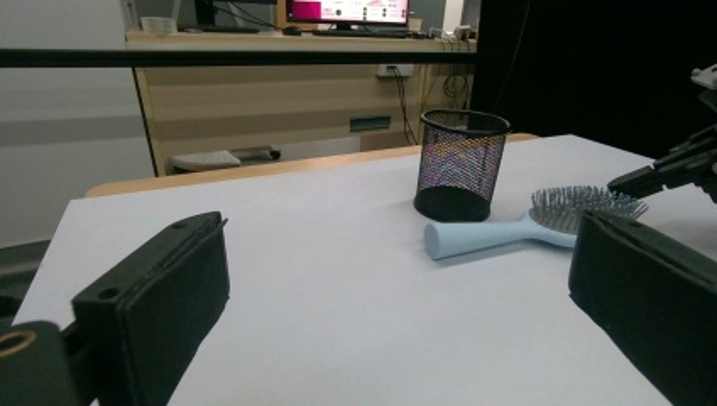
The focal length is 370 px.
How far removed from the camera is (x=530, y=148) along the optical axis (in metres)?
0.620

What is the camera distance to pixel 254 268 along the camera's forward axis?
298 mm

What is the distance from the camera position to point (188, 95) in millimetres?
1315

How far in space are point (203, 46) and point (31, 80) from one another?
499 mm

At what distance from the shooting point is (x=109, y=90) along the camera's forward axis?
1.174m

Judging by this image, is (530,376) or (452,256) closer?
(530,376)

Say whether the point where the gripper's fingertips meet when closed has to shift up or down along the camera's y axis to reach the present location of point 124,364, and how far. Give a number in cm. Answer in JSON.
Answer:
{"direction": "down", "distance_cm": 1.8}

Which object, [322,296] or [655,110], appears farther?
[655,110]

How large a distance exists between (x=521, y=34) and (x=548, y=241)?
1.237 m

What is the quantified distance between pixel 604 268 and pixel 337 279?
0.224 m

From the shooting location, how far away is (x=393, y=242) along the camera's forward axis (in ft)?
1.117

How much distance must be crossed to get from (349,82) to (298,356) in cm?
145.7

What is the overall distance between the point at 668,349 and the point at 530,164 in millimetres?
524

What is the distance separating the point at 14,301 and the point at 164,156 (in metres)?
0.618

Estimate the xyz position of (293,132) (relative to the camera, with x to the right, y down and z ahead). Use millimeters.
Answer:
(-280, -299, 1564)

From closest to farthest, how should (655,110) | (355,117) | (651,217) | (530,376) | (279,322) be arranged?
1. (530,376)
2. (279,322)
3. (651,217)
4. (655,110)
5. (355,117)

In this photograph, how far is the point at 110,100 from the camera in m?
1.188

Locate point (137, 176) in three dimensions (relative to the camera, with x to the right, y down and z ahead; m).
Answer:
(-0.795, -0.094, 1.311)

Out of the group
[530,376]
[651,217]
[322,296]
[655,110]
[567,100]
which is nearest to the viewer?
[530,376]

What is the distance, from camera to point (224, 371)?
8.26 inches

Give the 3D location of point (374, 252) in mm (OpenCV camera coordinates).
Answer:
(14, 44, 324)

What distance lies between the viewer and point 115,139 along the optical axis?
1236mm

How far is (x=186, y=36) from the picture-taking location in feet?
3.926

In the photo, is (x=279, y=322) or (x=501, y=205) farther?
(x=501, y=205)

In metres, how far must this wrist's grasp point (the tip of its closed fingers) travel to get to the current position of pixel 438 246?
0.205

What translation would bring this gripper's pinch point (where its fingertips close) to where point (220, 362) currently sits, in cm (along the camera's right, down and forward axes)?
(-9.1, 8.7, 10.1)

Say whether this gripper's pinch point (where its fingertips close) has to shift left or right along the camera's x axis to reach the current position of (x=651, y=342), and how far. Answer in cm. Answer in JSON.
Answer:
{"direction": "right", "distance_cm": 4.7}
